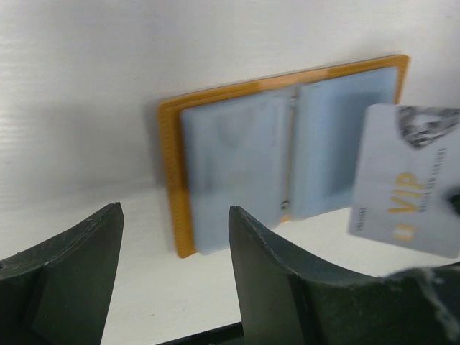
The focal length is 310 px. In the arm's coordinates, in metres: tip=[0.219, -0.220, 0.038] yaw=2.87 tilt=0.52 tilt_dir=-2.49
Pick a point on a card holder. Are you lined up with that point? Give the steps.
Card holder: pixel (261, 136)
Where the gripper would land: (160, 181)
Gap right in the picture ≈ 0.054 m
Gap up in the picture ≈ 0.024 m
Picture right, in the arm's axes = (cos(yaw), sin(yaw)) = (cos(2.87), sin(2.87)) = (-0.963, 0.268)
Picture up, in the arm's axes = (-sin(yaw), cos(yaw)) = (-0.268, -0.963)
Move = gap right * picture right + gap up * picture up = 0.054 * (-0.963, 0.268) + 0.024 * (-0.268, -0.963) = (-0.058, -0.009) m
Goal = tip + move = (0.219, -0.220) + (-0.058, -0.009) = (0.161, -0.229) m
Length of the move = sqrt((-0.058)^2 + (-0.009)^2) = 0.059 m
Lined up (within 0.02 m)? 0.059 >= 0.02, so no
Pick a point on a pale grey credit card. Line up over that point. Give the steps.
Pale grey credit card: pixel (422, 164)
Where the gripper would land: (160, 181)
Gap right in the picture ≈ 0.114 m
Gap up in the picture ≈ 0.020 m
Picture right, in the arm's axes = (cos(yaw), sin(yaw)) = (cos(2.87), sin(2.87)) = (-0.963, 0.268)
Picture up, in the arm's axes = (-sin(yaw), cos(yaw)) = (-0.268, -0.963)
Move = gap right * picture right + gap up * picture up = 0.114 * (-0.963, 0.268) + 0.020 * (-0.268, -0.963) = (-0.115, 0.011) m
Goal = tip + move = (0.219, -0.220) + (-0.115, 0.011) = (0.104, -0.209) m
Length of the move = sqrt((-0.115)^2 + 0.011^2) = 0.116 m
Lined up before moving (within 0.02 m)? 0.116 >= 0.02, so no
